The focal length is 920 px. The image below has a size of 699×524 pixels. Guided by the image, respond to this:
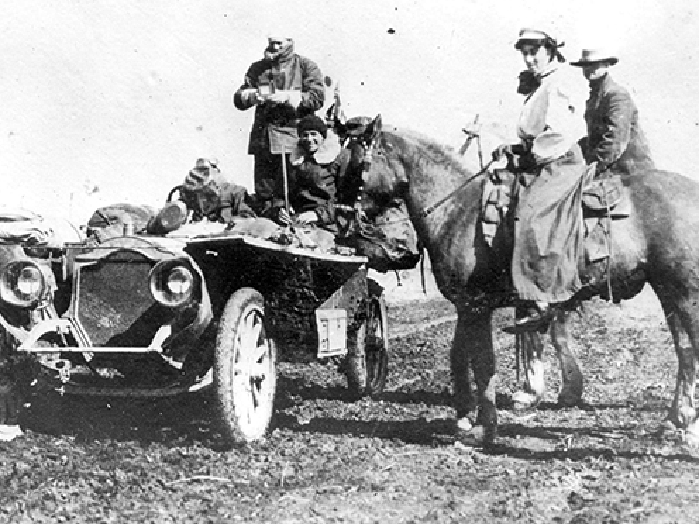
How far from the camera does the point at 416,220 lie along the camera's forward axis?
6995 mm

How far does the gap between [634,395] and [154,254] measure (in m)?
5.02

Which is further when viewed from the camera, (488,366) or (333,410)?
(333,410)

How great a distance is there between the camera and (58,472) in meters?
5.76

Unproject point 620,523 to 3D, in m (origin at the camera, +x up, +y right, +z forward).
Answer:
(-1.37, 1.42, 4.82)

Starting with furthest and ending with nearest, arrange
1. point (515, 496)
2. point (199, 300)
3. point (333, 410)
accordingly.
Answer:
point (333, 410)
point (199, 300)
point (515, 496)

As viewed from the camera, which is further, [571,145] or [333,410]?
[333,410]

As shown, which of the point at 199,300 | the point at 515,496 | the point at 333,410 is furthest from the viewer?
the point at 333,410

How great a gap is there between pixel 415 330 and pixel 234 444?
8082 mm

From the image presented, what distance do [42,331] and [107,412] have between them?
1.56 m

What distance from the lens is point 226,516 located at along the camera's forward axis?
16.2ft

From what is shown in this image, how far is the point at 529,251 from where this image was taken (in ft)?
21.3

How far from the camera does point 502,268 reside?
6708 millimetres

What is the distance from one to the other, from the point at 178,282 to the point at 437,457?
2125 mm

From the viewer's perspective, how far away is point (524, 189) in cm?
666

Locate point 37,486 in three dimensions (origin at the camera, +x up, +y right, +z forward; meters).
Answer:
(-1.32, -1.84, 5.48)

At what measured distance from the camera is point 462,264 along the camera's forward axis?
6800 mm

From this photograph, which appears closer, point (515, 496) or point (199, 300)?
point (515, 496)

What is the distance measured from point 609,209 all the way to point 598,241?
0.89 feet

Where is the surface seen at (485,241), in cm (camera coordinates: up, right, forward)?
(15, 99, 669)

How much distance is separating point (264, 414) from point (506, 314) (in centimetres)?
867

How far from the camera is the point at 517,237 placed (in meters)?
6.52

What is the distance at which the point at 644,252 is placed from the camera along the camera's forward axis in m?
7.18
